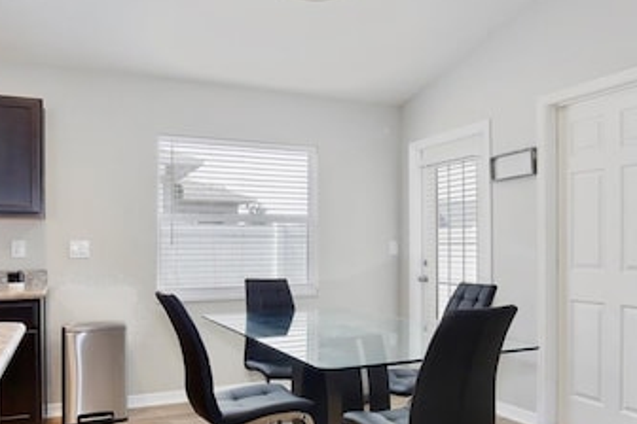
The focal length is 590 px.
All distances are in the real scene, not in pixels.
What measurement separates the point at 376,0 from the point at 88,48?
1855 millimetres

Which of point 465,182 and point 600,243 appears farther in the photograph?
point 465,182

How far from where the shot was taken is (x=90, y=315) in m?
4.06

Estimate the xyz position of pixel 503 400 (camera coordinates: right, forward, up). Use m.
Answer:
(1.24, 3.89, -1.27)

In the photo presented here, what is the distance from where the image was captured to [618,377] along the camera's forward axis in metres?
3.22

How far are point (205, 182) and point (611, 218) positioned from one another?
2.77 meters

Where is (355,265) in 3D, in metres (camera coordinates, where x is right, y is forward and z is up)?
(0.31, 4.93, -0.46)

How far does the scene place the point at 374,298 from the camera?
16.4ft

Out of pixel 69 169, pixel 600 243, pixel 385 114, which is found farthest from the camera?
pixel 385 114

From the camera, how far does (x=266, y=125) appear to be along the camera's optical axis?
15.3 ft

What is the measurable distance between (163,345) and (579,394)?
278cm

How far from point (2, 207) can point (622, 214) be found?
11.9ft

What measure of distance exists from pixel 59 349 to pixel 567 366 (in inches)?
129

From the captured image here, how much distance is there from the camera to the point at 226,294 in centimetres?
447

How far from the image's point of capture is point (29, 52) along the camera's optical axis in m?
3.87

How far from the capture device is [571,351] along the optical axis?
3.53m

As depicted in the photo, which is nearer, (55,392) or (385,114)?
(55,392)

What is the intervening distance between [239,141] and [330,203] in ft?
2.95

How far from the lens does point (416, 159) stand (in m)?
4.92

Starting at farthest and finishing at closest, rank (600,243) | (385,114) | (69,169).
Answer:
(385,114) > (69,169) > (600,243)

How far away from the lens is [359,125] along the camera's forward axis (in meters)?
5.01

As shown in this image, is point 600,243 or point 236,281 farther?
point 236,281

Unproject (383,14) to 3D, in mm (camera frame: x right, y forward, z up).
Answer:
(418, 3798, 1250)
